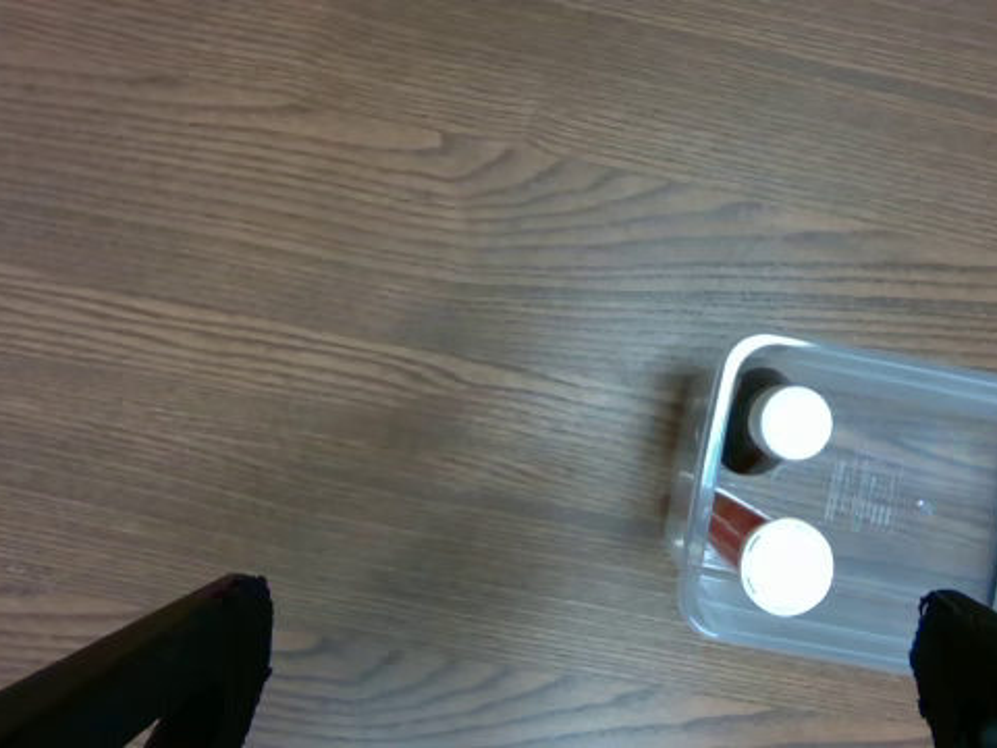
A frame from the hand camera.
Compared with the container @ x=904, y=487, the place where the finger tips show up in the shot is lower.
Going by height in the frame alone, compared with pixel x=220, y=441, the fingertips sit lower.
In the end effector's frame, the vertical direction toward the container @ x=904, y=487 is down.
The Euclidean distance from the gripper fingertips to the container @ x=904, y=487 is 350 millimeters.
